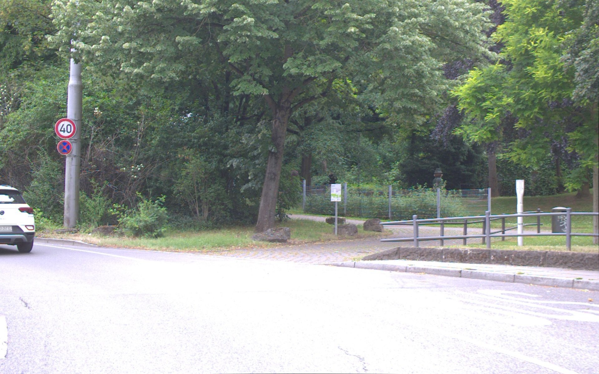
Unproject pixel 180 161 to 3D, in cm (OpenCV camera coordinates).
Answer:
(-372, -69, 3397)

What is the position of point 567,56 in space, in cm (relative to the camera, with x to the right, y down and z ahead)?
(573, -268, 2266)

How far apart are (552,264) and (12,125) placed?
22722 millimetres

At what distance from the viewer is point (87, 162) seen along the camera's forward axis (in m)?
30.5

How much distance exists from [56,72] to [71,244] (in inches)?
447

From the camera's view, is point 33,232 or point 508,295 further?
point 33,232

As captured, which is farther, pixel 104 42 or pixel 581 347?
pixel 104 42

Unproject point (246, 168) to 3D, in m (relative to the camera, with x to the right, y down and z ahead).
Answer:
(-1.50, -0.44, 31.42)

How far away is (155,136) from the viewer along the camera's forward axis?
1578 inches

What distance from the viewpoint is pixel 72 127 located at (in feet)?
99.5

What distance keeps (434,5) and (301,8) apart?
4.27 metres

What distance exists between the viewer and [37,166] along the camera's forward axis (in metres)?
32.9

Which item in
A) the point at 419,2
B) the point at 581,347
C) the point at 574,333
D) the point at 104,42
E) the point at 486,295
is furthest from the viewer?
the point at 419,2

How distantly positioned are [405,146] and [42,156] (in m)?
31.3

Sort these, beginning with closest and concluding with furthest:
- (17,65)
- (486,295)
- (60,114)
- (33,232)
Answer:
(486,295), (33,232), (60,114), (17,65)

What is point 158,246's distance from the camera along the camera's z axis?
83.3 ft

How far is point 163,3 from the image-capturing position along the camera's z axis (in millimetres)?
25449

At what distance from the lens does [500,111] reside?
78.5ft

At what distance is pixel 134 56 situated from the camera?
2658 cm

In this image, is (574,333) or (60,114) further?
(60,114)

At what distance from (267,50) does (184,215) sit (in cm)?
785

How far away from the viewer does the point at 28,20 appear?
129 ft

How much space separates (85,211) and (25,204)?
710cm
